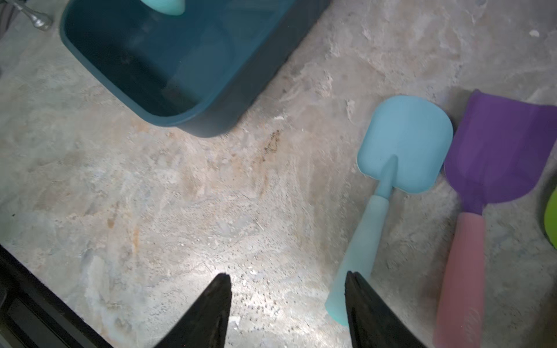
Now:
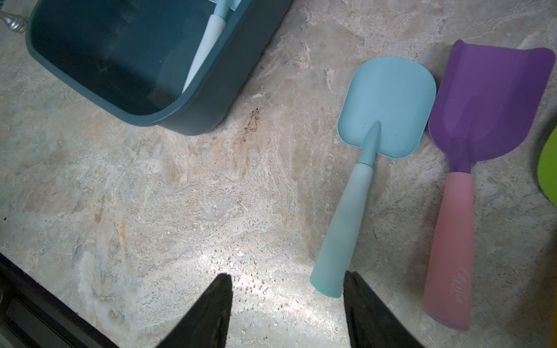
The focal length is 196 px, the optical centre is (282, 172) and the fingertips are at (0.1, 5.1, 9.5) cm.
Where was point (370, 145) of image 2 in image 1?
[387, 178]
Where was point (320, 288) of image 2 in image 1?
[332, 314]
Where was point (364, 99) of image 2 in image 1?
[383, 134]
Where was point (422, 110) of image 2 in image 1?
[438, 150]
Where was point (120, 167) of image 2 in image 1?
[137, 174]
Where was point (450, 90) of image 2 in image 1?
[465, 135]
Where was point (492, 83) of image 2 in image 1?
[505, 132]
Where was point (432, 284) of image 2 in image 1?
[443, 317]
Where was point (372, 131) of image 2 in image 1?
[389, 164]
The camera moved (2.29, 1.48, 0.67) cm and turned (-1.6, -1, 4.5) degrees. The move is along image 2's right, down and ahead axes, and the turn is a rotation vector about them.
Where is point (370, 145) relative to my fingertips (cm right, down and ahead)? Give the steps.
Match in image 1: (387, 178)
Lens distortion: small
With the camera's turn undone = (387, 178) rotated by (1.6, 1, -4.5) degrees = (391, 164)
Shift in x = 391 - 370 = 21 px
Pixels from centre = 391 - 282 = 109 px
Depth = (focal length · move right - pixels from centre · move ahead) / shift = (196 · 2.29 - 109 · 0.67) / 21 = (448.84 - 73.03) / 21 = 375.81 / 21 = 17.9 cm
Right of the camera ≈ 8.0 cm
Down from the camera ≈ -2.3 cm
Offset = (right, down, depth) - fingertips = (8.0, -2.3, 17.9) - (0.1, 5.1, 9.5) = (7.9, -7.4, 8.4) cm
Between the fingers? no
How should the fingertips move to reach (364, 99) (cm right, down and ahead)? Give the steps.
Match in image 1: (383, 134)
Lens distortion: small, but non-square pixels can throw off triangulation
Depth by eye ≈ 18.2 cm
Right of the camera ≈ 7.6 cm
Down from the camera ≈ -6.3 cm
Offset = (right, down, depth) - fingertips = (7.6, -6.3, 18.2) - (0.1, 5.1, 9.5) = (7.5, -11.4, 8.7) cm
Between the fingers? no
